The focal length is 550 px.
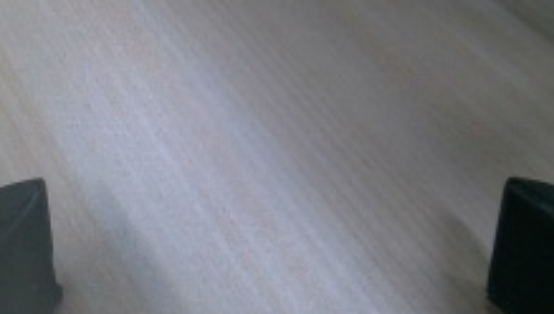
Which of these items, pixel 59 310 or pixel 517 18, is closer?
pixel 59 310

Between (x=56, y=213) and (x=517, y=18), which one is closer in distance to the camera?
(x=56, y=213)

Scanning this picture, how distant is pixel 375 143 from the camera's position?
4.71 inches

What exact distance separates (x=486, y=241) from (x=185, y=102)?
6.8cm

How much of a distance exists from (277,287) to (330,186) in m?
0.024

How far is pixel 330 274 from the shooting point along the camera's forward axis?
104mm

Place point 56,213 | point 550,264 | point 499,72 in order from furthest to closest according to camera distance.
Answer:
1. point 499,72
2. point 56,213
3. point 550,264

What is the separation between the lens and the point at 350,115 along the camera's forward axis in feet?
0.403

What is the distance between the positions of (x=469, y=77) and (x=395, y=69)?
0.016 metres

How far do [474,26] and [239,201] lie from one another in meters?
0.073

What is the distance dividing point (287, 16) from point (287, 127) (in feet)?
0.107

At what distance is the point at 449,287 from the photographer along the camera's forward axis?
10.4 centimetres

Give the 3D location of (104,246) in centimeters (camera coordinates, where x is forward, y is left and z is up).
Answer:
(10.3, 3.3, -1.7)

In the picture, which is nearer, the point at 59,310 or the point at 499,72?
the point at 59,310

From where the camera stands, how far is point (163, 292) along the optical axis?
0.100 m

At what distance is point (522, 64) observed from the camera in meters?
0.133

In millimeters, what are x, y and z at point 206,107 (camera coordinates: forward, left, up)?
(121, 16, 11)

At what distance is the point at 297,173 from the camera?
11.4 cm

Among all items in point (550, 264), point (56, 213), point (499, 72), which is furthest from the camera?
point (499, 72)

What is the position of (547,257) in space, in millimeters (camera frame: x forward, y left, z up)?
(79, -37, -14)

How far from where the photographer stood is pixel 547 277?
3.13 inches

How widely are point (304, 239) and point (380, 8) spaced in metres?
0.065

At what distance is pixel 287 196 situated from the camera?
112 mm
